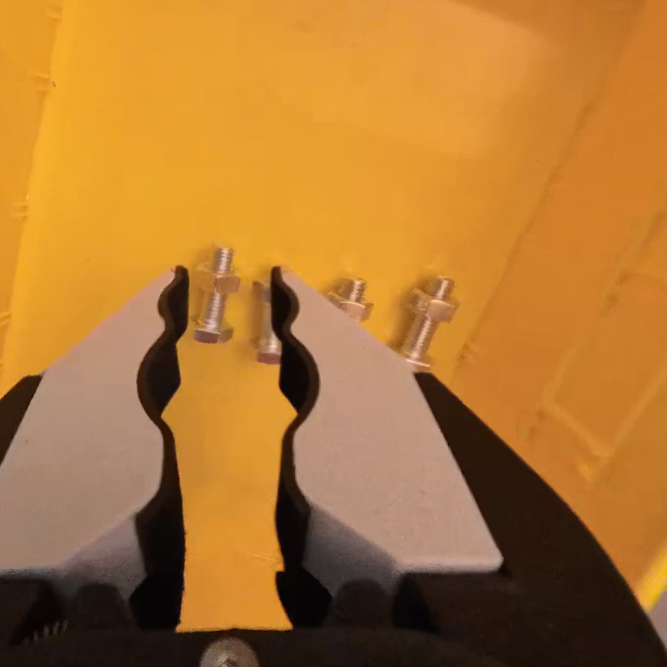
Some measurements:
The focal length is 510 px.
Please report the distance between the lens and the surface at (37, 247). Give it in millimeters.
179 mm
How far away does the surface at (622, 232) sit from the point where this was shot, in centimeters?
16.8 cm
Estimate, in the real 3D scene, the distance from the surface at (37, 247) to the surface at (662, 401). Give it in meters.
0.202 m
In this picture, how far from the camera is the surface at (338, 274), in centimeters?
20.2 cm
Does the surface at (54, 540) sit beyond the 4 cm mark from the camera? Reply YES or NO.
YES
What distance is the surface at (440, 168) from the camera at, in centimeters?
19.4 cm
